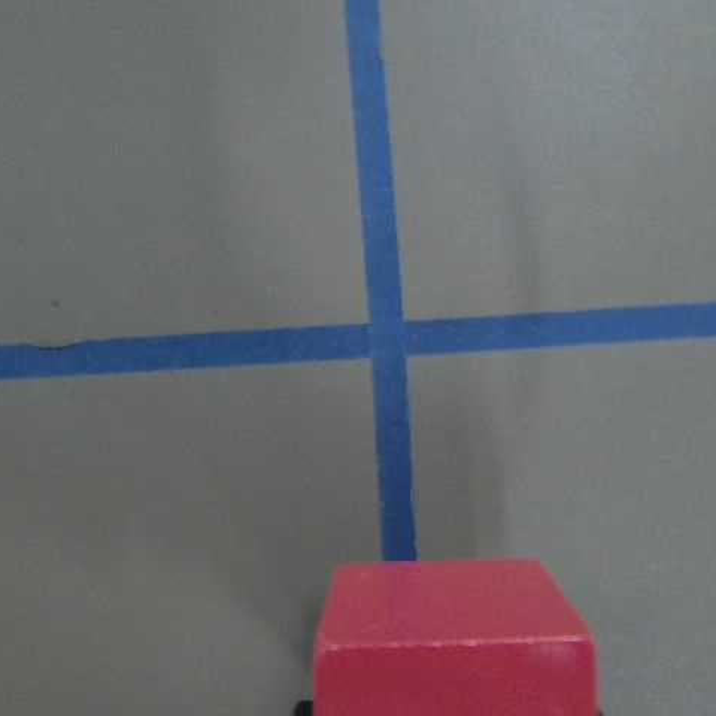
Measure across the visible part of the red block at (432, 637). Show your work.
True span ≈ 5.0 cm
Opposite edges: (316, 637), (591, 637)
Apparent span = 591 - 316 = 275 px
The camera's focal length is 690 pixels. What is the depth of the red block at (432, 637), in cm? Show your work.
Distance = focal length · true span / apparent span = 690 · 5.0 / 275 = 12.5 cm
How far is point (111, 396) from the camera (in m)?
0.20
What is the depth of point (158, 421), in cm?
20.0
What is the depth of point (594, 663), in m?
0.12
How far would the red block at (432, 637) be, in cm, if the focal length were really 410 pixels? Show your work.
Distance = focal length · true span / apparent span = 410 · 5.0 / 275 = 7.5 cm
